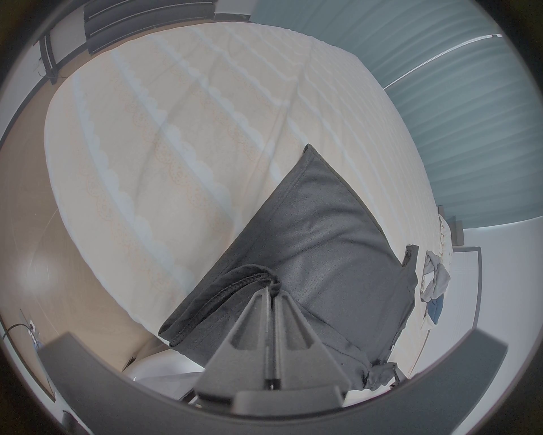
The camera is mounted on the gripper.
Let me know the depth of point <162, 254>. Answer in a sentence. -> I'd say 110 mm.
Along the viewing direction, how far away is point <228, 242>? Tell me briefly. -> Approximately 137 mm.
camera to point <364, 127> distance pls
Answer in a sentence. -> It's 304 mm away.
